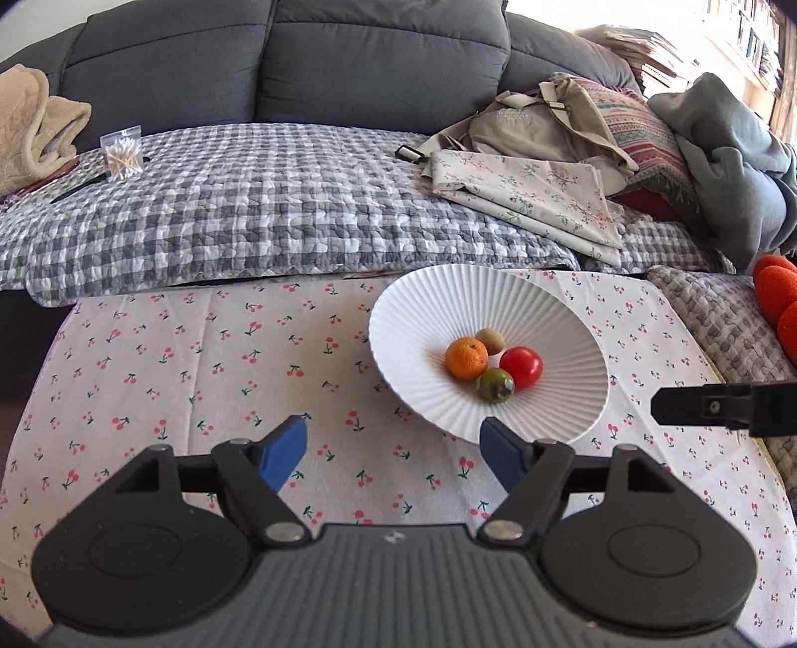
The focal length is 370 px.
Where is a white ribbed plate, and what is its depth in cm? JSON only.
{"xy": [438, 304], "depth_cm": 35.2}
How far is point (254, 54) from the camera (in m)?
0.64
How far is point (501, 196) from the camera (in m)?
0.45
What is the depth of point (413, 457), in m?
0.26
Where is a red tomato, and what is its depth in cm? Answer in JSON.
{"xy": [521, 363], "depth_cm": 29.8}
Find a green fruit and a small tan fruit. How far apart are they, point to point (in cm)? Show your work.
Green fruit: at (496, 386), depth: about 28.1 cm
Small tan fruit: at (488, 336), depth: about 32.9 cm
Offset across the image: about 3.9 cm
Depth offset = 32.9 - 28.1 = 4.8 cm
Distance = sqrt(offset across the image^2 + depth offset^2) = sqrt(3.9^2 + 4.8^2) = 6.2 cm
